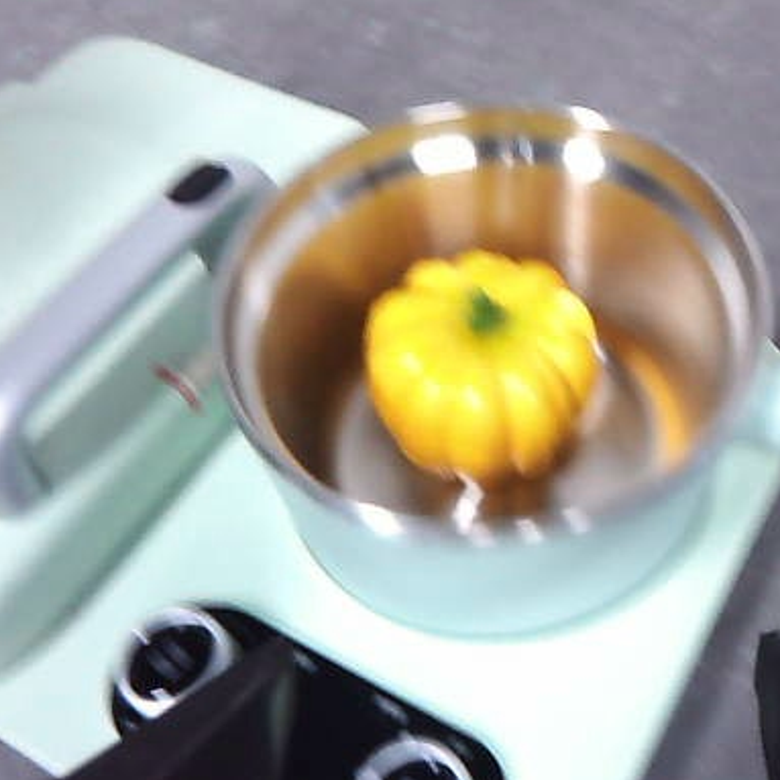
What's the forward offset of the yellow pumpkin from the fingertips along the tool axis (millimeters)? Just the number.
176
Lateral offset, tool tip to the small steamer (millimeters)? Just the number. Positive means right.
-10
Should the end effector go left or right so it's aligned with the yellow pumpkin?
left
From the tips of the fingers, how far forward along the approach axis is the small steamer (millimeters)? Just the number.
101
